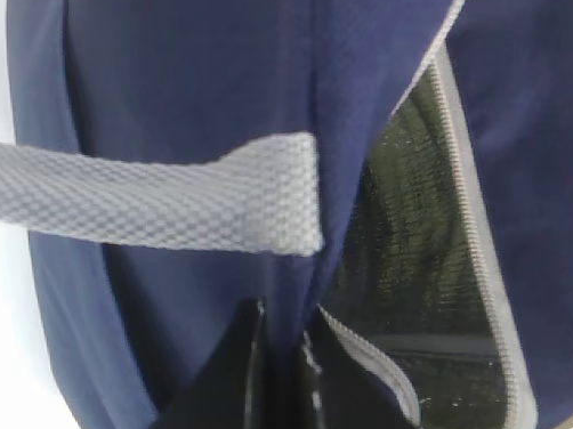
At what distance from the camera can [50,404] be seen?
0.26m

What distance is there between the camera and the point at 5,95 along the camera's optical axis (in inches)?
10.49

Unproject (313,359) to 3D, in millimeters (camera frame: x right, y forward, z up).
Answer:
(4, 93, -24)

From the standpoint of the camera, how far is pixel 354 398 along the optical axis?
8.1 centimetres

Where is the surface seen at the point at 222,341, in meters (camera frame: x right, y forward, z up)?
(-0.011, 0.097, -0.022)

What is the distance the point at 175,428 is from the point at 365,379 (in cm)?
2.9

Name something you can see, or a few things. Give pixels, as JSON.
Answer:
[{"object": "handle strap", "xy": [131, 191]}]

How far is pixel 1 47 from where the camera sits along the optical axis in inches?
10.56

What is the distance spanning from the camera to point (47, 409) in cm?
25.9

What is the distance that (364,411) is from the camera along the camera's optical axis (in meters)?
0.08

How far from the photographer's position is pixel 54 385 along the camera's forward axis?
0.861ft

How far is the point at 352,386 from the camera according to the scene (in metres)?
0.08
